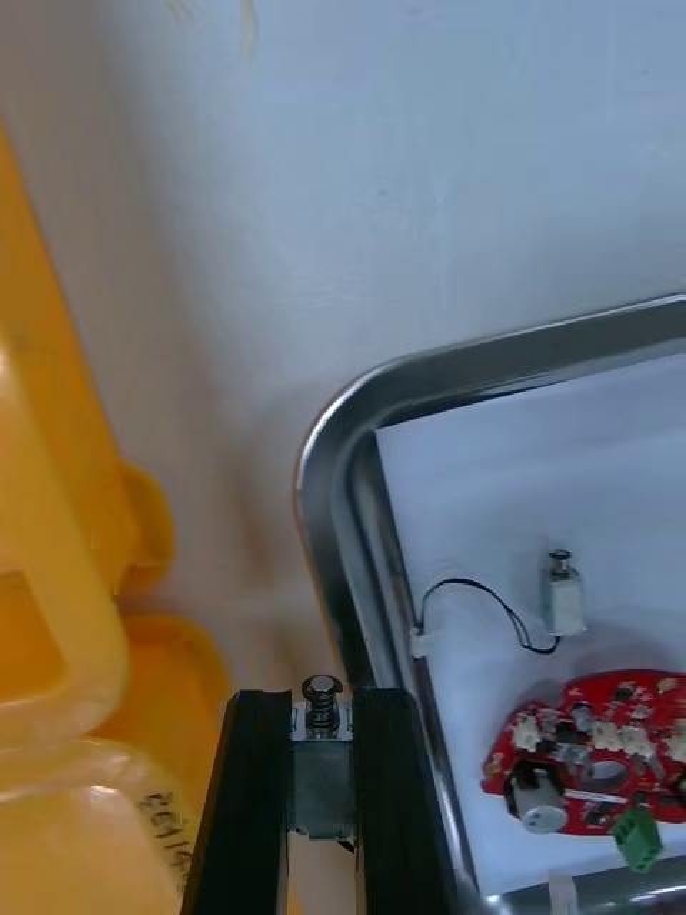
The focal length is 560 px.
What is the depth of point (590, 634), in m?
0.199
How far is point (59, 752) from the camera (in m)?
0.136
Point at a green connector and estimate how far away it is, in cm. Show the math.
Pixel: (639, 839)
Opposite edges: (619, 849), (657, 830)
Span in the image = √((657 − 619)² + (849 − 830)²) = 42 px
Physical span ≈ 1.6 cm
Distance from the camera = focal length × physical span / span in the image = 560 × 1.6 / 42 = 21.3 cm
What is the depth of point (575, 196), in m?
0.161
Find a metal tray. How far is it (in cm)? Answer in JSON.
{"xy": [343, 512], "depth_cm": 16.2}
